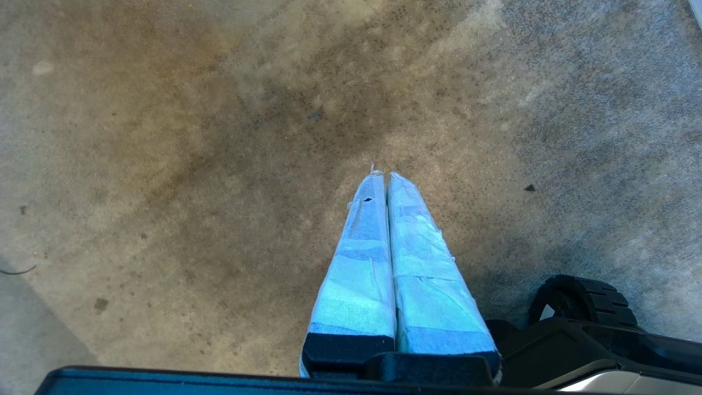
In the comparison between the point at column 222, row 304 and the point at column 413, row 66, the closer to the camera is the point at column 413, row 66.
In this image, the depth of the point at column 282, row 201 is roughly 507 millimeters.
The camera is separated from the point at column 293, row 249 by 524 millimeters.
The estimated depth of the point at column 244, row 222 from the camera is 514 millimeters.
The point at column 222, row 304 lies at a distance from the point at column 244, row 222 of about 137 millimeters.
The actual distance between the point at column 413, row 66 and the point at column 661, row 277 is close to 485 millimeters.
